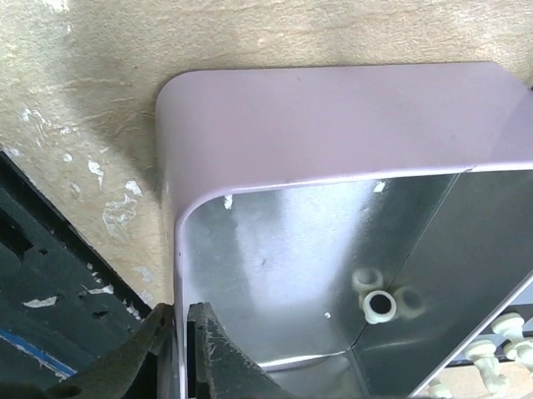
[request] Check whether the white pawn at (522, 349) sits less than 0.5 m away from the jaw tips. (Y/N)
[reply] Y.
